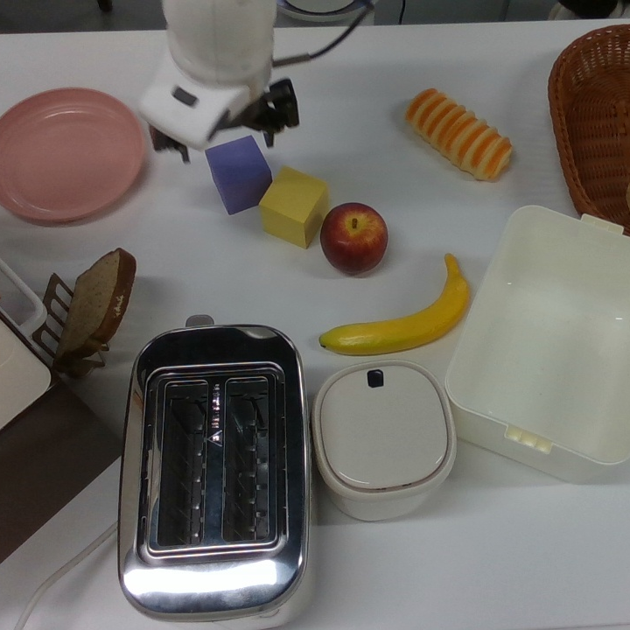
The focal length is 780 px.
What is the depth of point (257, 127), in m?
0.80
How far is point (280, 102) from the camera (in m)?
0.79
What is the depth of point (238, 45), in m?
0.60
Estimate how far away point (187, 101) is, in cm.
65.2
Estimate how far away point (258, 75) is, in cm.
65.9
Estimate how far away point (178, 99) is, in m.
0.65
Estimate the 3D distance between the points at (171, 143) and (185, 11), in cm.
25.6
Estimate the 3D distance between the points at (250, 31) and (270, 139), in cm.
27.1
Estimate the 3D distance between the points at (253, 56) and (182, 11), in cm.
7.9
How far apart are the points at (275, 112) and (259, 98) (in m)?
0.10
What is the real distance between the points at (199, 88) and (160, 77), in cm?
3.4
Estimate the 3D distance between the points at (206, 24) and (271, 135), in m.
0.28
